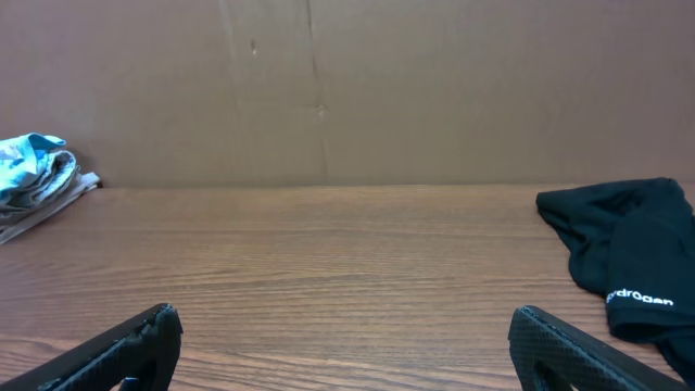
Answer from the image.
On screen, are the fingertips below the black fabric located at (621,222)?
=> Yes
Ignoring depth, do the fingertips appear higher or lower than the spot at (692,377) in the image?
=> Higher
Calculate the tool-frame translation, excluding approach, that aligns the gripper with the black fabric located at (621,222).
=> 31.8 centimeters right and 12.5 centimeters down
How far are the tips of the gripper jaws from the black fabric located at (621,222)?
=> Approximately 44.4 centimeters
